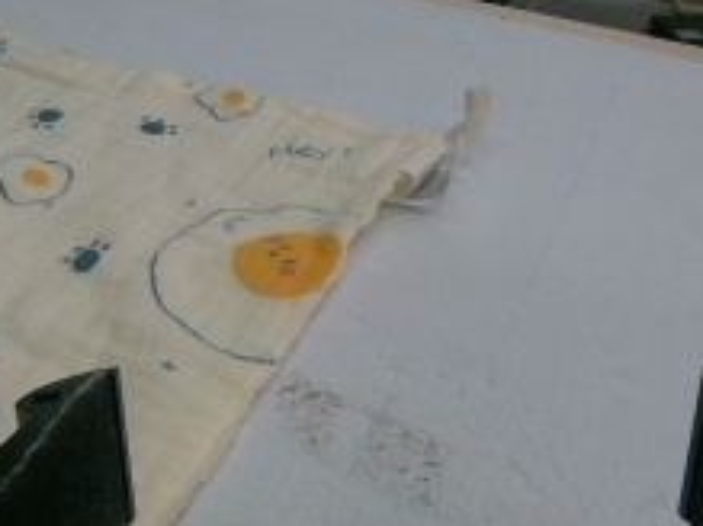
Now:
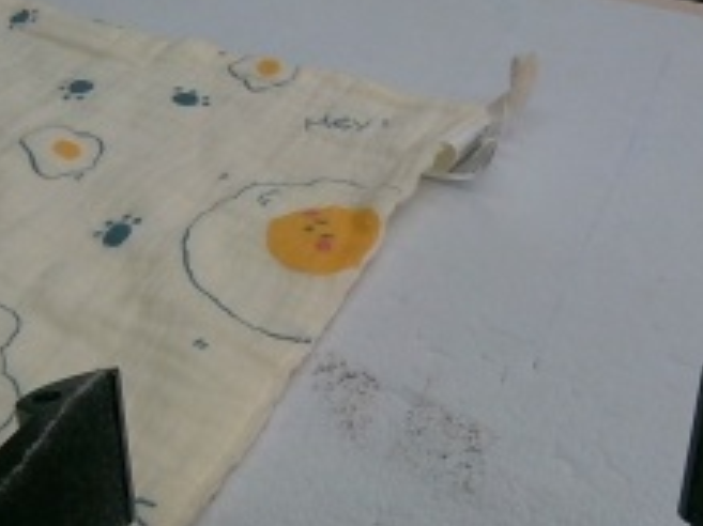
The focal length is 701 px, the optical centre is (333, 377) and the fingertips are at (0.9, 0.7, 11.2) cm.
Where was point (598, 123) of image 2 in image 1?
[549, 151]
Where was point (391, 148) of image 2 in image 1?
[352, 175]
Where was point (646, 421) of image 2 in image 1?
[595, 434]
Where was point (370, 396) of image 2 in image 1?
[333, 414]
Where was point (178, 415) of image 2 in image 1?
[146, 435]
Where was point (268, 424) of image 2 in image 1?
[234, 443]
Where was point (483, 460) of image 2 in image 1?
[440, 473]
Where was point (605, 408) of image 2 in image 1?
[555, 423]
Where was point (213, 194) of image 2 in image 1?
[181, 220]
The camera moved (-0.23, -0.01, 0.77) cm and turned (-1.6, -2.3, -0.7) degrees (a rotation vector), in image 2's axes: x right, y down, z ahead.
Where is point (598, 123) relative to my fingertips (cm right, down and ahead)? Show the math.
Match in image 1: (549, 151)
Lens distortion: small
Without the rotation = (549, 151) rotated by (1.6, 2.3, 0.7) degrees = (585, 129)
Disparity in x = 585 - 598 = -13 px
Pixels from centre = 585 - 333 = 252 px
Depth = (focal length * move right - pixels from centre * move ahead) / disparity = (701 * (-0.23) - 252 * 0.77) / (-13) = (-161.23 - 194.04) / (-13) = -355.27 / (-13) = 27.3 cm
Right of the camera = (x - centre x) * depth / focal length = (598 - 333) * 27.3 / 701 = 10.3 cm
Down from the camera = (y - centre y) * depth / focal length = (123 - 377) * 27.3 / 701 = -9.9 cm
Offset = (right, down, depth) - fingertips = (10.3, -9.9, 27.3) - (0.9, 0.7, 11.2) = (9.4, -10.6, 16.1) cm
If I closed now, would that point be between the fingertips? no
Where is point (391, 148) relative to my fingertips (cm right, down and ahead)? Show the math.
Match in image 1: (352, 175)
Lens distortion: small
Without the rotation = (352, 175) rotated by (1.6, 2.3, 0.7) degrees = (383, 154)
Disparity in x = 383 - 391 = -8 px, too small to triangulate
Estimated depth ~ 25.5 cm
Right of the camera = (x - centre x) * depth / focal length = (391 - 333) * 25.5 / 701 = 2.1 cm
Down from the camera = (y - centre y) * depth / focal length = (148 - 377) * 25.5 / 701 = -8.3 cm
Offset = (right, down, depth) - fingertips = (2.1, -8.3, 25.5) - (0.9, 0.7, 11.2) = (1.2, -9.0, 14.3) cm
If I closed now, would that point be between the fingertips? no
